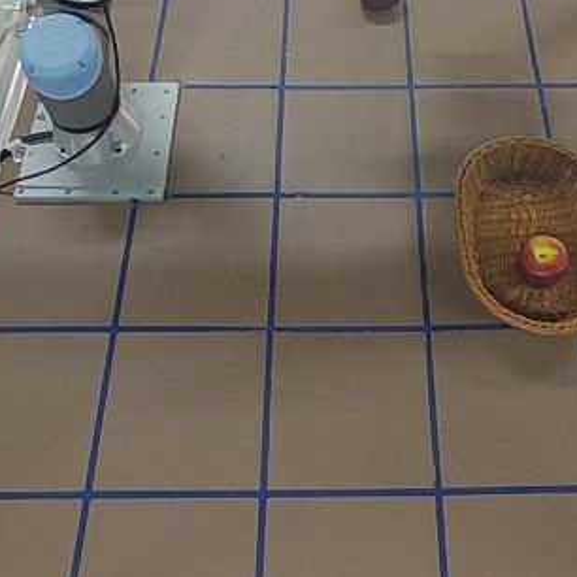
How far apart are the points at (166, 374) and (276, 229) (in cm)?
28.7
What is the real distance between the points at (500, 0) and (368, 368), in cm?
81.1
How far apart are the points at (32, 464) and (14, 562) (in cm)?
12.2
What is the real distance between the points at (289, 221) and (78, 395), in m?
0.415
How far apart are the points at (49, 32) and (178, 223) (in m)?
0.347
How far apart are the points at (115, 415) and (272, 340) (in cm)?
24.7
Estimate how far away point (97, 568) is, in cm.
90.0
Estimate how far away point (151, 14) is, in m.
1.390
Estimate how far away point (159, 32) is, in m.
1.365
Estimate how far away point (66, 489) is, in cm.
94.9
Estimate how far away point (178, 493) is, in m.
0.948
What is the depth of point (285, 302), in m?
1.085
